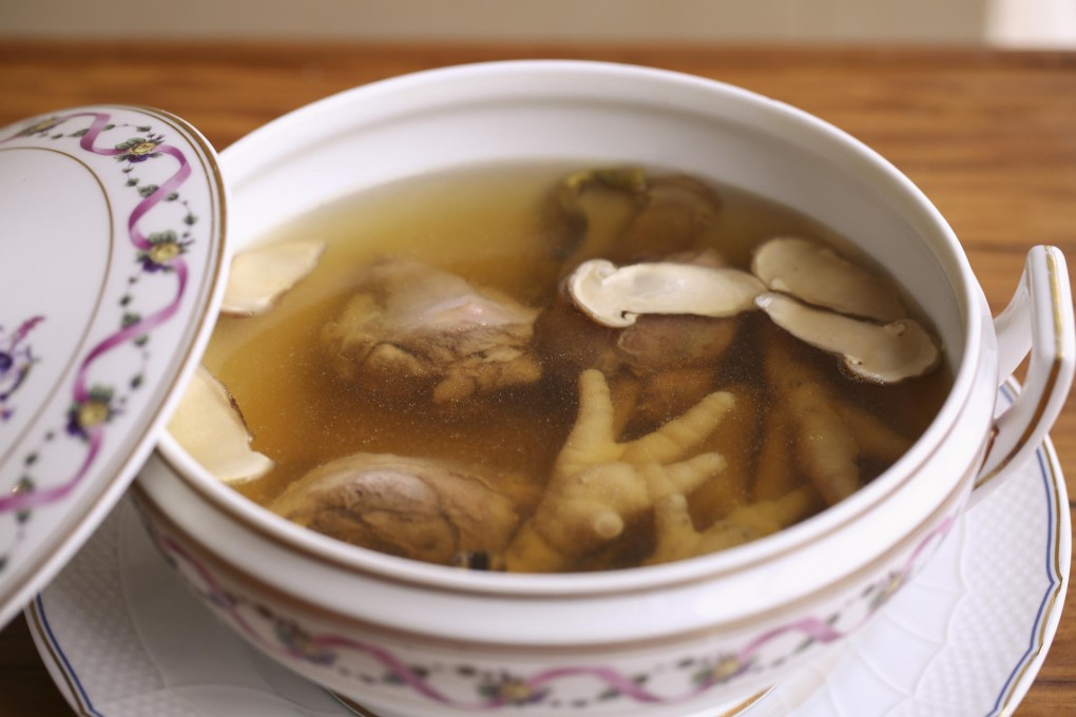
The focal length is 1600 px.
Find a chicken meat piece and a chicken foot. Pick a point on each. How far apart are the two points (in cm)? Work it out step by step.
Chicken meat piece: pixel (402, 508), depth ≈ 35.9 cm
Chicken foot: pixel (612, 479), depth ≈ 37.2 cm
Gap across the image ≈ 4.8 cm
Depth gap = 37.2 - 35.9 = 1.3 cm
Straight-line distance = √(gap across the image² + depth gap²) = √(4.8² + 1.3²) = 5.0 cm
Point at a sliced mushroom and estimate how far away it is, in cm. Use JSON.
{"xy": [659, 291], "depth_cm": 42.5}
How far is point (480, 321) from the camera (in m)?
0.420
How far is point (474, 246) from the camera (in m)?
0.458
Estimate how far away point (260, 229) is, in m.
0.450
